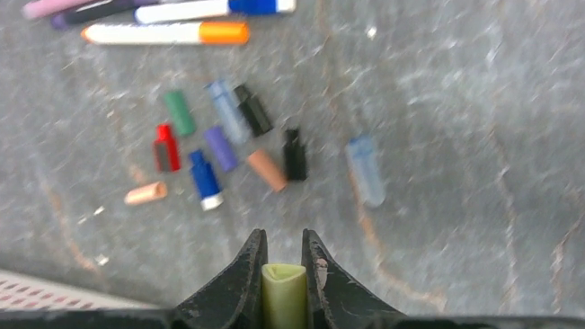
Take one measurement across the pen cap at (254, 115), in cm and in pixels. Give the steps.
Actual size ~ 3.4 cm
Edges: (239, 85), (264, 133)
Apparent size = sqrt((264 - 239)**2 + (133 - 85)**2) = 54 px
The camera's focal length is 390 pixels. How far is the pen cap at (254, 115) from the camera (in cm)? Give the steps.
Distance = focal length * actual size / apparent size = 390 * 3.4 / 54 = 24.6 cm
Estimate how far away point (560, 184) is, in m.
0.212
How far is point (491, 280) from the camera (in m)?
0.239
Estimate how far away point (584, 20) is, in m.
0.188
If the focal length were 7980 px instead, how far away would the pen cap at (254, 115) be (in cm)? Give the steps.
Distance = focal length * actual size / apparent size = 7980 * 3.4 / 54 = 502.4 cm
